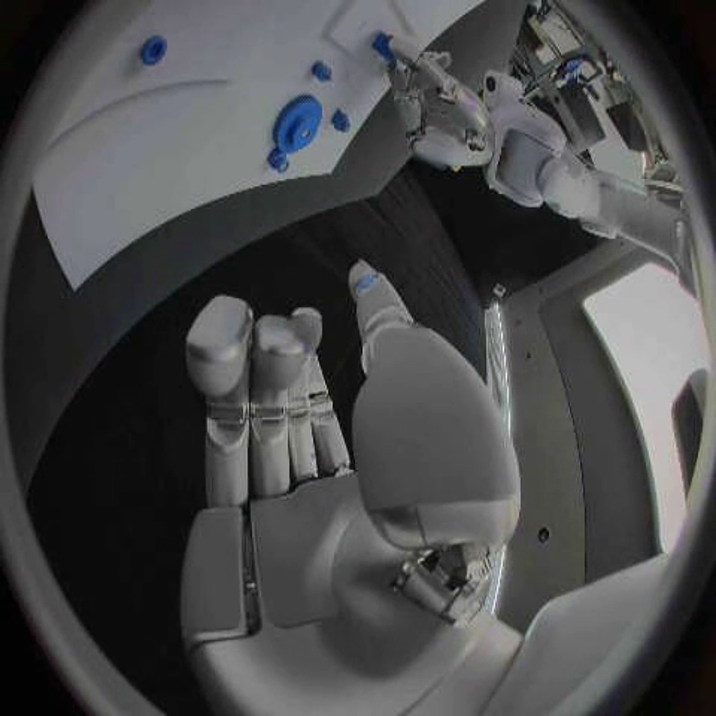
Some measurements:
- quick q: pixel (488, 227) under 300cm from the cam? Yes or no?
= yes
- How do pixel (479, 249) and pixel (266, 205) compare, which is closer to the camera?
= pixel (266, 205)
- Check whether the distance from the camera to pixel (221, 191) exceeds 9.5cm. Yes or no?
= yes
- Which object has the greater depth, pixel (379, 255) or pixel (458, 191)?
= pixel (458, 191)
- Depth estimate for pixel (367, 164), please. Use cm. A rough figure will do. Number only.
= 40
